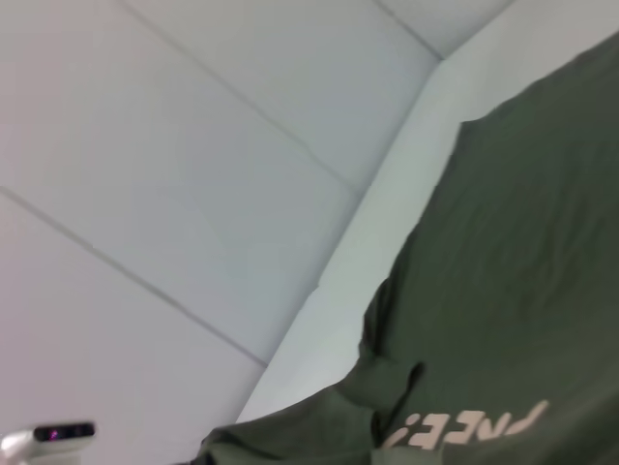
### how far away is the point at <196, 45> from the camera in this shot
[A] 286.5 in [B] 42.1 in [C] 151.3 in [D] 79.8 in
[B]

### Distance of the point at <471, 160> from the lens?
[A] 14.7 in [B] 64.2 in [C] 134.3 in [D] 30.7 in
[D]

### I'd like the distance from the camera to the point at <75, 274>.
[A] 68.3 in [B] 35.4 in [C] 254.1 in [D] 131.7 in
[B]

### How far from the camera would you say the point at <233, 417> is?
[A] 226.4 in [B] 124.1 in [C] 68.0 in [D] 37.3 in
[D]

### What distance is the point at <600, 330> from the camera at?
[A] 8.1 in [B] 15.7 in
[B]

### From the camera's point of view, is the point at <500, 333> more than 30 in away?
[A] No [B] Yes
[A]

### please estimate depth for the point at <89, 294>
[A] 35.5 in [B] 12.7 in [C] 21.2 in
[A]

